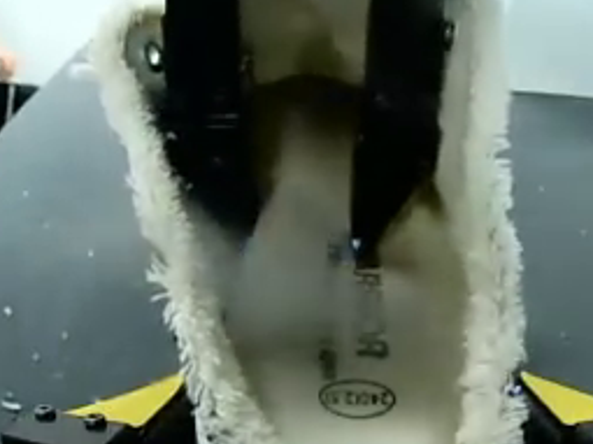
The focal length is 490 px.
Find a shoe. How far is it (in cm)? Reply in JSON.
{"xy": [359, 417], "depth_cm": 10.7}
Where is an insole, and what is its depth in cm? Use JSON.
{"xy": [347, 352], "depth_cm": 12.2}
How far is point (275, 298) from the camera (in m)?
0.14
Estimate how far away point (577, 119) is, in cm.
31.6
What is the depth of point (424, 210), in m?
0.14
